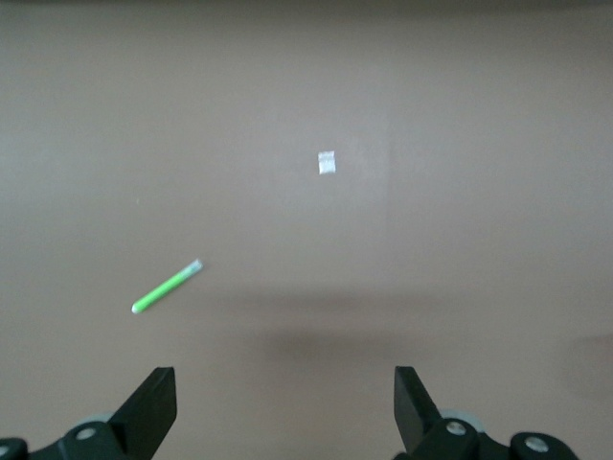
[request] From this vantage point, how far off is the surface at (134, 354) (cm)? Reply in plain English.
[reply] The distance between the lens and the surface at (134, 354) is 59.9 centimetres.
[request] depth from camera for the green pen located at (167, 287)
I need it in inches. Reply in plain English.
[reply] The green pen located at (167, 287) has a depth from the camera of 22.8 inches.
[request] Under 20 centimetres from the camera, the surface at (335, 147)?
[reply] no
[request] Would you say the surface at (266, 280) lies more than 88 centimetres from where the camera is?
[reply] no
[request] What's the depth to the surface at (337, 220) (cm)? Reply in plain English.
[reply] The depth of the surface at (337, 220) is 56.0 centimetres.
